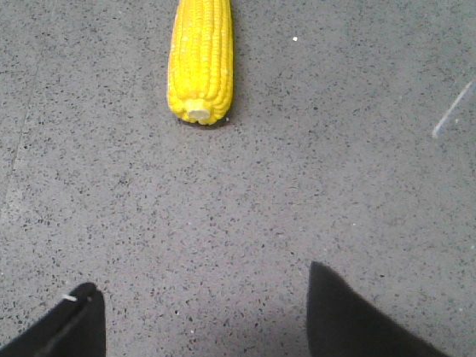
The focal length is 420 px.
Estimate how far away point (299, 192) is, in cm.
31.3
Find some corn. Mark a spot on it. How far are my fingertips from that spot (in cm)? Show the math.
Where the fingertips would meet: at (211, 310), depth ~ 11.7 cm
Corn: at (200, 87), depth ~ 30.7 cm
Ahead = object depth - fingertip depth = 30.7 - 11.7 = 19.0 cm
Right of the fingertips ~ -0.3 cm
Down from the fingertips ~ -11.0 cm
Straight-line distance = sqrt(ahead**2 + right**2 + down**2) = sqrt(19.0**2 + (-0.3)**2 + (-11.0)**2) = 22.0 cm
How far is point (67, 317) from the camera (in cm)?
9.2
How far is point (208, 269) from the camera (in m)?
0.284
